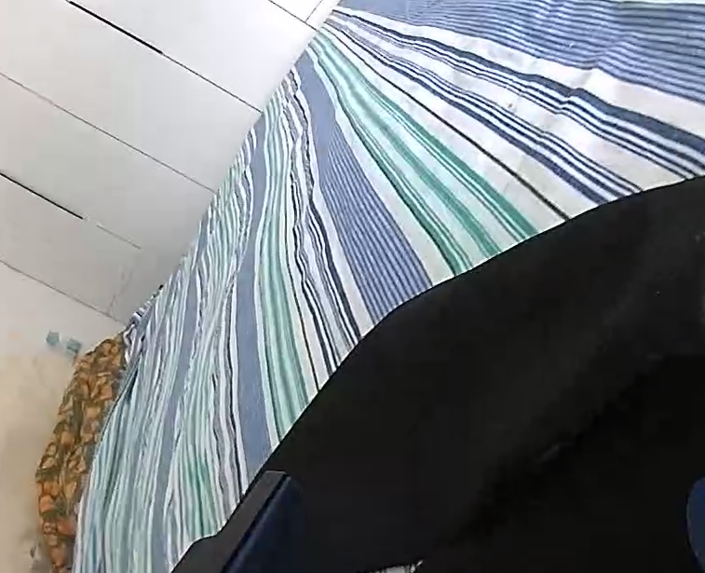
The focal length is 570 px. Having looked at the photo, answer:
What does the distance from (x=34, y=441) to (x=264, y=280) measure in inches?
49.39

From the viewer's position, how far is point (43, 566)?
1162 millimetres

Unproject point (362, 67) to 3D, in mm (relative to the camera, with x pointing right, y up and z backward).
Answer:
(3, 315, -792)

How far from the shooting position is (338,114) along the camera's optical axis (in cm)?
73.9

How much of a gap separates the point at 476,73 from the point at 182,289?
1.122 meters

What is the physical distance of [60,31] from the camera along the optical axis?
77.75 inches

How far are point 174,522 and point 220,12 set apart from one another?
77.51 inches

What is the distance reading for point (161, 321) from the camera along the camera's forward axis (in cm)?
149.8

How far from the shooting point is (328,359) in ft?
1.418

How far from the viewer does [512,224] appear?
289 mm

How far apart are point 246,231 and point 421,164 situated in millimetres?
630

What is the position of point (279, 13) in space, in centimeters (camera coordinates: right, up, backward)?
(-33.4, 106.0, -207.8)

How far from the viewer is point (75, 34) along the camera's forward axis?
6.542 ft

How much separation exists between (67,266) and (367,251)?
236.9cm

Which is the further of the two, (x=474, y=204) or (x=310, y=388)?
(x=310, y=388)

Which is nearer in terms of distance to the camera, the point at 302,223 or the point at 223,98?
the point at 302,223

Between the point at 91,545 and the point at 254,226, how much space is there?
0.694 metres

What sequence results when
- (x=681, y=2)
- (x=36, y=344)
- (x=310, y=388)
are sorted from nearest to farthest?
(x=681, y=2) → (x=310, y=388) → (x=36, y=344)

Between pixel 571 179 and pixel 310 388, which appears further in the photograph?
pixel 310 388

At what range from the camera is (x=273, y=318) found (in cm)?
58.8

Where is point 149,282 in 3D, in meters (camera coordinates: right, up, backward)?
(-0.927, 0.026, -2.490)

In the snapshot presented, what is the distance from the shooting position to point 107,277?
2455 millimetres

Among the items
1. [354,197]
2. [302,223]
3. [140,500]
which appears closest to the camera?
[354,197]
